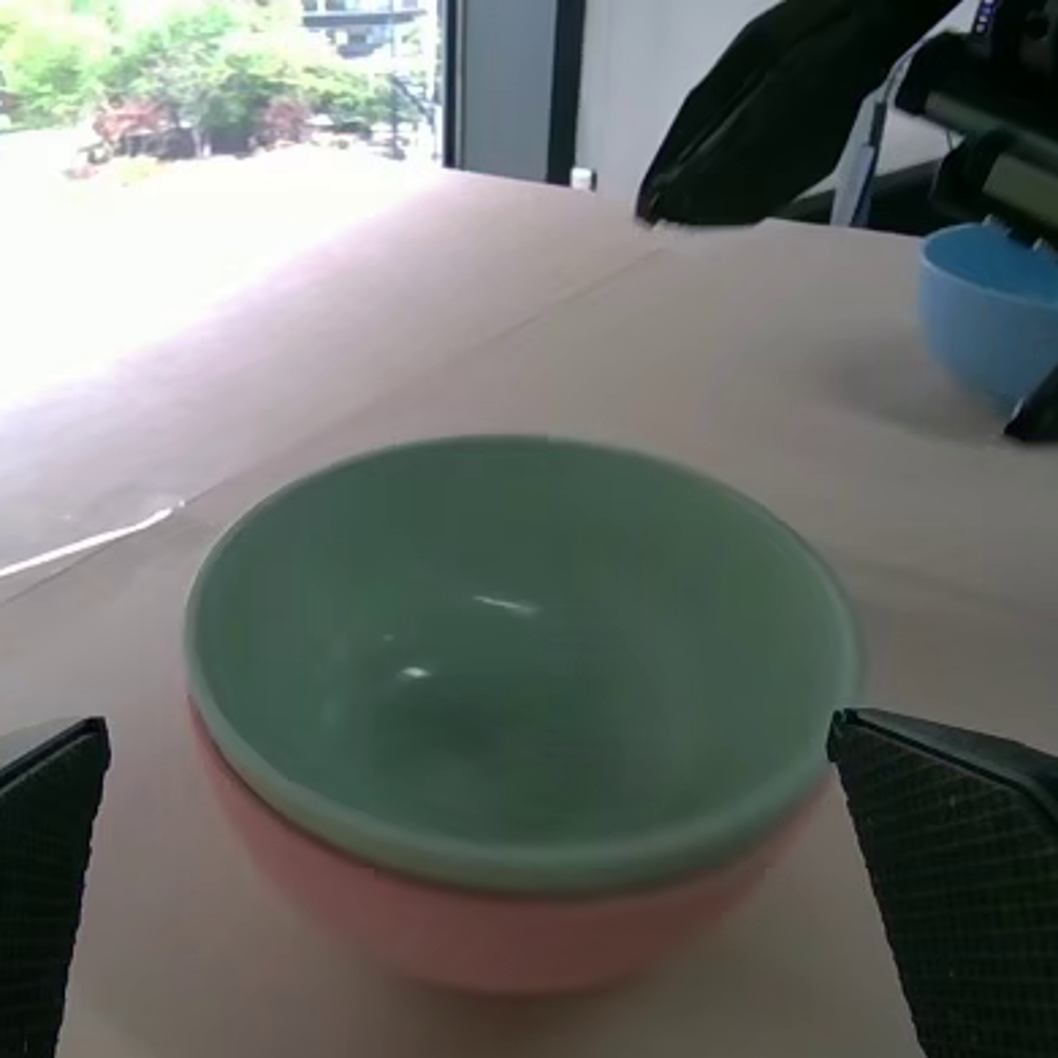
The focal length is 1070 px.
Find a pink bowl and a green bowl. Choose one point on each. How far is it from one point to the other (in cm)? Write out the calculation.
Pink bowl: at (443, 937), depth ~ 17.5 cm
Green bowl: at (448, 744), depth ~ 25.9 cm
Difference across the image ~ 2.6 cm
Depth difference = 25.9 - 17.5 = 8.4 cm
Straight-line distance = sqrt(difference across the image**2 + depth difference**2) = sqrt(2.6**2 + 8.4**2) = 8.8 cm
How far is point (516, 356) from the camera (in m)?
0.52
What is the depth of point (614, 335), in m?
0.54
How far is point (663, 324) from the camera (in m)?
0.55
